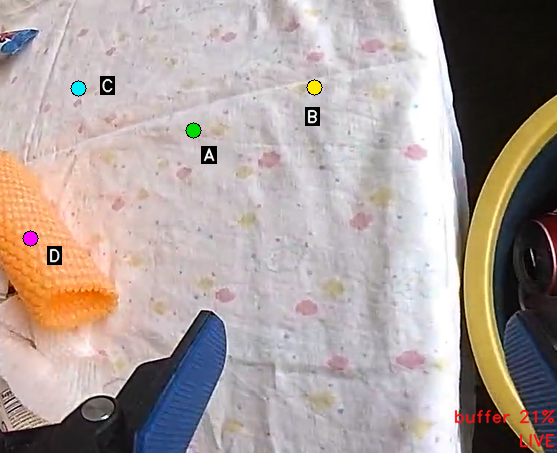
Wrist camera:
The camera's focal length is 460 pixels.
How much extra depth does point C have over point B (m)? 0.086
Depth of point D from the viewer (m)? 0.207
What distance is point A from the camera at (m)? 0.237
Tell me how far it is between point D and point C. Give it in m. 0.138
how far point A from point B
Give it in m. 0.070
